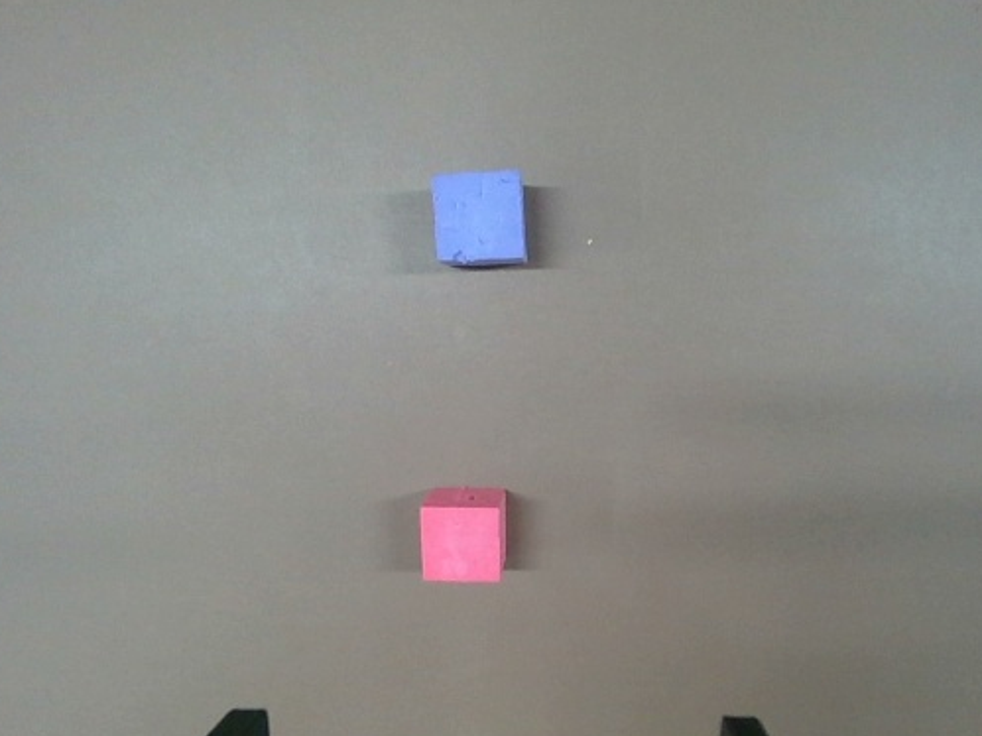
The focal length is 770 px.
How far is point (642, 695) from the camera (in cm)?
66.5
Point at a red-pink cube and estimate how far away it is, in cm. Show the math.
Location: (461, 520)
Edges: (463, 489), (463, 581)
Apparent size = 581 - 489 = 92 px
Actual size ~ 7.3 cm
Distance = focal length * actual size / apparent size = 770 * 7.3 / 92 = 61.1 cm
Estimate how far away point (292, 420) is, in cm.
62.2
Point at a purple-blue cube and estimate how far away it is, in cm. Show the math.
Location: (479, 205)
Edges: (476, 171), (482, 265)
Apparent size = sqrt((482 - 476)**2 + (265 - 171)**2) = 94 px
Actual size ~ 6.4 cm
Distance = focal length * actual size / apparent size = 770 * 6.4 / 94 = 52.4 cm
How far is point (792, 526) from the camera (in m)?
0.630
